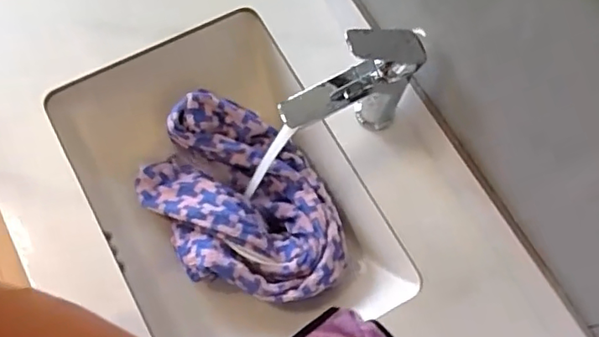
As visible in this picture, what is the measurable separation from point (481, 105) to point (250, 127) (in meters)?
0.294

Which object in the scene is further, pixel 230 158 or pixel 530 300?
pixel 230 158

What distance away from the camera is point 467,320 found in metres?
0.632

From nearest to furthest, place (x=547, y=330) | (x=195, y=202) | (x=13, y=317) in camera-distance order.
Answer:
(x=13, y=317)
(x=547, y=330)
(x=195, y=202)

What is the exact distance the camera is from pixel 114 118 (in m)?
0.741

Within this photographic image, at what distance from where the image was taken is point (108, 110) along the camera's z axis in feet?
2.415

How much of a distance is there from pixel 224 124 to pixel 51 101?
218 millimetres

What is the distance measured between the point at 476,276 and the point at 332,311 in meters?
0.170

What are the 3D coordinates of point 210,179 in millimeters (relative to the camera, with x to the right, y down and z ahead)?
(-119, 15, 743)

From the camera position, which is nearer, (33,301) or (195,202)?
(33,301)

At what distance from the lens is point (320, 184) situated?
762 mm

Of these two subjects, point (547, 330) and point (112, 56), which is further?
point (112, 56)

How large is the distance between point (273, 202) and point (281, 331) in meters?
0.167

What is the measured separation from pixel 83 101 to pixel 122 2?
0.461 feet

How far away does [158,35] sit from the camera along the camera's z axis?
0.735 metres

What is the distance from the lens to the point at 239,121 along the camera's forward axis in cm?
74.1

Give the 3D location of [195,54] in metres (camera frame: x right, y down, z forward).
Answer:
(-0.141, -0.156, 0.763)

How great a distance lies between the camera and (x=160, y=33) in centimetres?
73.6

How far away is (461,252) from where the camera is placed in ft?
2.103

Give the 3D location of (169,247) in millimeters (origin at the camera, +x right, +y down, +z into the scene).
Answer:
(-169, 104, 729)

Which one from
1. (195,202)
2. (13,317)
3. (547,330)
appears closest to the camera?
(13,317)

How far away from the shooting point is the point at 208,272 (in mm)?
676

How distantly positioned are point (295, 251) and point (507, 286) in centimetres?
25.2
